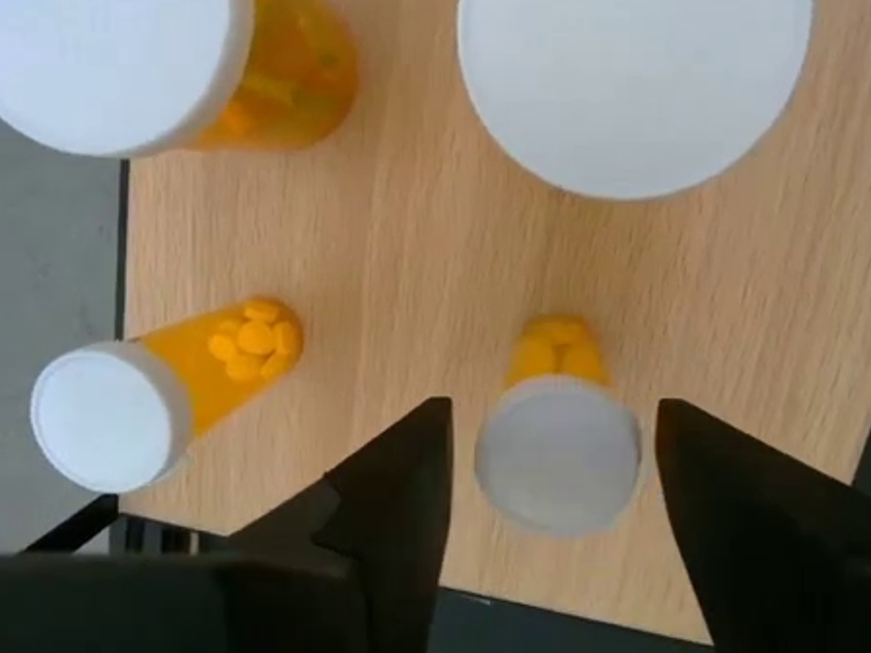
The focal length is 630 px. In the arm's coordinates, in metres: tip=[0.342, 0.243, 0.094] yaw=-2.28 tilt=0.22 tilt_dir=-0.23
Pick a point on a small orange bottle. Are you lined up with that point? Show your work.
Small orange bottle: at (560, 447)
Going straight down, the gripper lands at: (553, 436)
Gap right in the image: about 0.002 m
Gap up in the image: about 0.001 m
Image right, in the arm's axes = (cos(yaw), sin(yaw)) = (cos(-2.28), sin(-2.28)) = (-0.651, -0.759)
Image up, in the arm's axes = (-sin(yaw), cos(yaw)) = (0.759, -0.651)
Move = gap right * image right + gap up * image up = 0.002 * (-0.651, -0.759) + 0.001 * (0.759, -0.651) = (-0.001, -0.002) m
Target = tip + move = (0.342, 0.243) + (-0.001, -0.002) = (0.341, 0.241) m
Length of the move = sqrt((-0.001)^2 + (-0.002)^2) = 0.002 m
Lined up (within 0.02 m)? 0.002 < 0.02, so yes
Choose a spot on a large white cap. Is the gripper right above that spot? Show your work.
Large white cap: at (634, 68)
Going straight down, the gripper lands at: (553, 436)
Gap right in the image: about 0.010 m
Gap up in the image: about 0.057 m
Image right, in the arm's axes = (cos(yaw), sin(yaw)) = (cos(-2.28), sin(-2.28)) = (-0.651, -0.759)
Image up, in the arm's axes = (-sin(yaw), cos(yaw)) = (0.759, -0.651)
Move = gap right * image right + gap up * image up = 0.010 * (-0.651, -0.759) + 0.057 * (0.759, -0.651) = (0.037, -0.045) m
Target = tip + move = (0.342, 0.243) + (0.037, -0.045) = (0.379, 0.198) m
Length of the move = sqrt(0.037^2 + (-0.045)^2) = 0.058 m
Lined up (within 0.02 m)? 0.058 >= 0.02, so no
